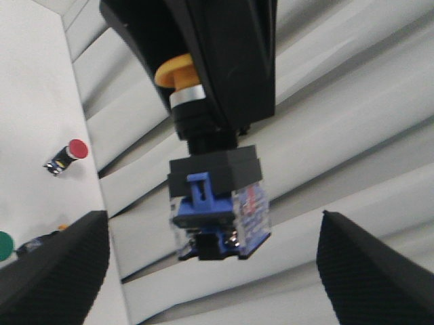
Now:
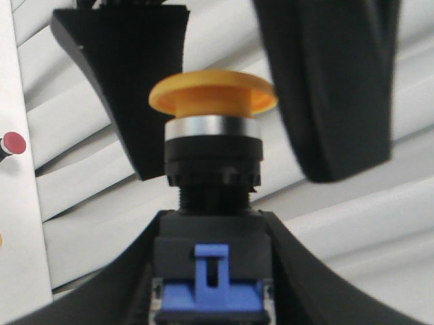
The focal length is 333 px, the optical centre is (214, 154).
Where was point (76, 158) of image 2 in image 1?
[132, 158]
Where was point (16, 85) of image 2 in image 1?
[75, 97]
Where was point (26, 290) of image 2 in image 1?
hidden
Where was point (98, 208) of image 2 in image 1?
[155, 202]
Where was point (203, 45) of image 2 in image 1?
hidden
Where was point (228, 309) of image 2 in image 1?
moved
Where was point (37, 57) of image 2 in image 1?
[90, 69]
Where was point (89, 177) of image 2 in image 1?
[144, 174]
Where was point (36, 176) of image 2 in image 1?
[100, 178]
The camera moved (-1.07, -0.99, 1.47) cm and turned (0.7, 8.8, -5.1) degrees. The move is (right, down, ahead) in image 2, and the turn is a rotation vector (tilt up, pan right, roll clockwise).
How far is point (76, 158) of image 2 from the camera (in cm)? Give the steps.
In image 1: (132, 158)
Lens distortion: small
Corrected for the turn = (132, 158) rotated by (-0.7, -8.8, 5.1) degrees = (75, 152)
Parallax in y = 152 − 158 = -6 px, too small to triangulate
Depth ≈ 63.9 cm
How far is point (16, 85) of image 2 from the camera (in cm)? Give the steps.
In image 1: (75, 97)
Lens distortion: small
Corrected for the turn = (75, 97) rotated by (-0.7, -8.8, 5.1) degrees = (17, 81)
Parallax in y = 81 − 85 = -4 px, too small to triangulate
Depth ≈ 69.1 cm
